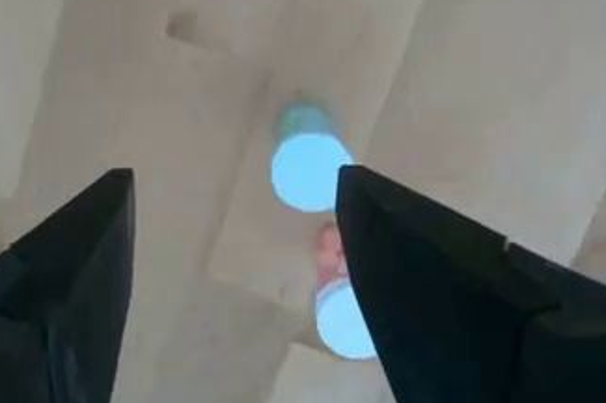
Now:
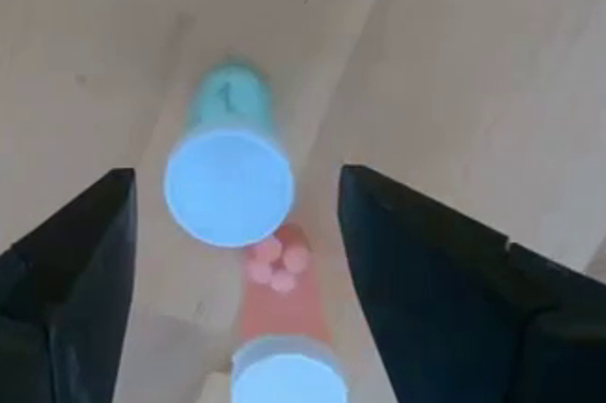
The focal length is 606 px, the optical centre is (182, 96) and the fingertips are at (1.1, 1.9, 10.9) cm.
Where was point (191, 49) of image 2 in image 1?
[273, 93]
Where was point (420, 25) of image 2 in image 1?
[437, 71]
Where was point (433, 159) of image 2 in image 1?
[453, 170]
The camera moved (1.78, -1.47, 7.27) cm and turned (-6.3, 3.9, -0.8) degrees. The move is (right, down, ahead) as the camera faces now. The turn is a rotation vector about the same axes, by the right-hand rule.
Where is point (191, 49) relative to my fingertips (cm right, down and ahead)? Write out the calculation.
Match in image 1: (273, 93)
Lens distortion: small
Corrected for the turn = (273, 93) rotated by (6.3, -3.9, 0.8) degrees = (232, 27)
Disparity in x = 232 - 191 = 41 px
Pixels from centre = 232 - 182 = 50 px
Depth = (focal length * move right - pixels from centre * move ahead) / disparity = (606 * 1.78 - 50 * 7.27) / 41 = (1078.68 - 363.5) / 41 = 715.18 / 41 = 17.4 cm
Right of the camera = (x - centre x) * depth / focal length = (191 - 182) * 17.4 / 606 = 0.3 cm
Down from the camera = (y - centre y) * depth / focal length = (49 - 96) * 17.4 / 606 = -1.3 cm
From the fingertips = (right, down, depth) - fingertips = (0.3, -1.3, 17.4) - (1.1, 1.9, 10.9) = (-0.8, -3.2, 6.5) cm
Between the fingers? no
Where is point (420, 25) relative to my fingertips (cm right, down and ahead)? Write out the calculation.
Match in image 1: (437, 71)
Lens distortion: small
Corrected for the turn = (437, 71) rotated by (6.3, -3.9, 0.8) degrees = (393, 8)
Disparity in x = 393 - 420 = -27 px
Pixels from centre = 393 - 182 = 211 px
Depth = (focal length * move right - pixels from centre * move ahead) / disparity = (606 * 1.78 - 211 * 7.27) / (-27) = (1078.68 - 1533.97) / (-27) = -455.29 / (-27) = 16.9 cm
Right of the camera = (x - centre x) * depth / focal length = (420 - 182) * 16.9 / 606 = 6.6 cm
Down from the camera = (y - centre y) * depth / focal length = (25 - 96) * 16.9 / 606 = -2.0 cm
From the fingertips = (right, down, depth) - fingertips = (6.6, -2.0, 16.9) - (1.1, 1.9, 10.9) = (5.5, -3.9, 6.0) cm
Between the fingers? no
